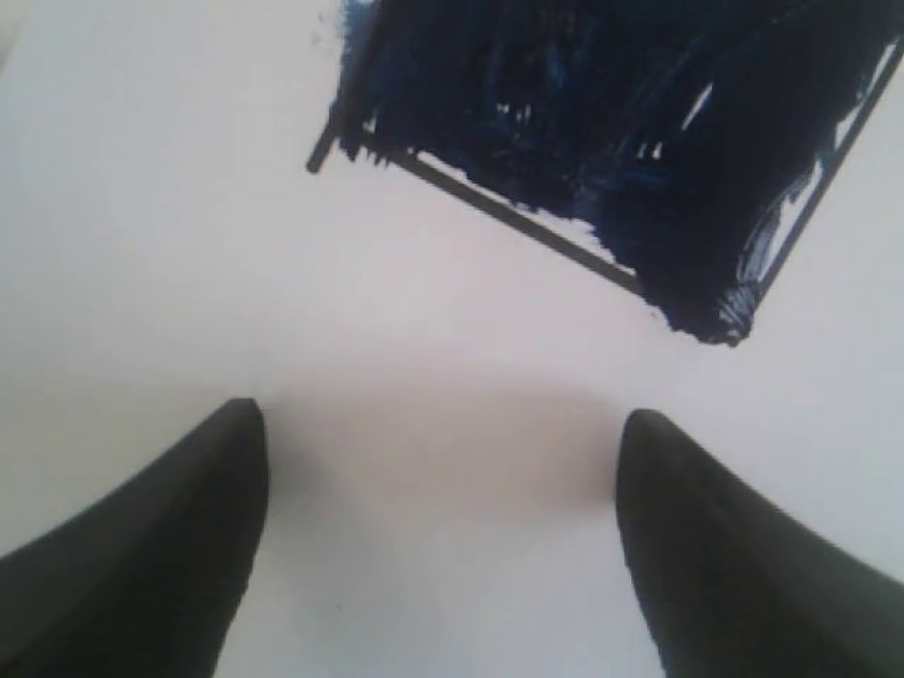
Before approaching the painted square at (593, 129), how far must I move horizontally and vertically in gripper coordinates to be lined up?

The gripper should go 2.6 cm right and 5.9 cm up.

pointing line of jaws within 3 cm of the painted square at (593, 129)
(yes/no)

No

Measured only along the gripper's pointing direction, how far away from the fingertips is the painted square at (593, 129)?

2.4 cm from the fingertips.

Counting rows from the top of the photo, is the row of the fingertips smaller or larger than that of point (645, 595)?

The row number is smaller for the fingertips.

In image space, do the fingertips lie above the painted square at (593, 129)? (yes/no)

No.

